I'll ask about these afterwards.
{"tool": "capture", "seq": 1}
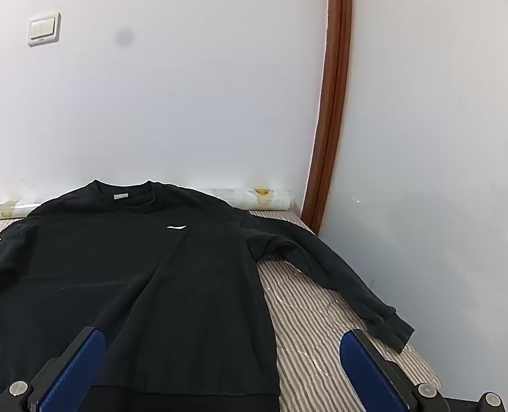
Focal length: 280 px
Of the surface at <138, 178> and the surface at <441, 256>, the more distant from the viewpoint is the surface at <138, 178>.
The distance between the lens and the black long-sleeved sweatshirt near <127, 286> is 411 mm.
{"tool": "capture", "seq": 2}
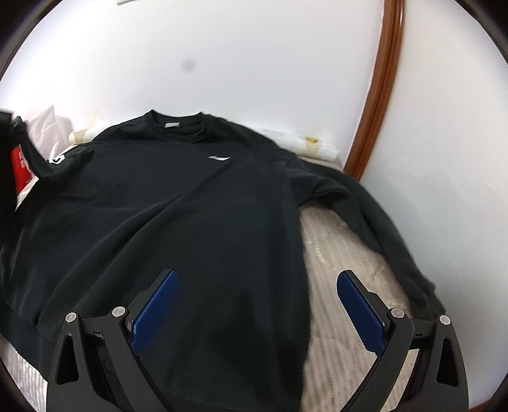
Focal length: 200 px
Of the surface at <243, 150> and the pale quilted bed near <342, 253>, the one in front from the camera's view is the pale quilted bed near <342, 253>.
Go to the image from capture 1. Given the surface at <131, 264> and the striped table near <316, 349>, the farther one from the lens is the surface at <131, 264>.
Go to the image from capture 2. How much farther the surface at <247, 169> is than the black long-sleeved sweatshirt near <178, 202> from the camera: 110 mm.
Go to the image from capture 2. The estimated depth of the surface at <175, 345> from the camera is 131 mm.
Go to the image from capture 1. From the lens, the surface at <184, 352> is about 316 mm away.
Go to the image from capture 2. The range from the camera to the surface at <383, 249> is 268 mm.
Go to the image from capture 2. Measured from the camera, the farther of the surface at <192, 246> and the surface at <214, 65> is the surface at <214, 65>.
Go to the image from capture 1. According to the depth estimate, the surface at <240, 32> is 659 mm from the camera.
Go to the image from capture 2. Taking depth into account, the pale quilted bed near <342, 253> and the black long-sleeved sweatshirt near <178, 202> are 265 mm apart.
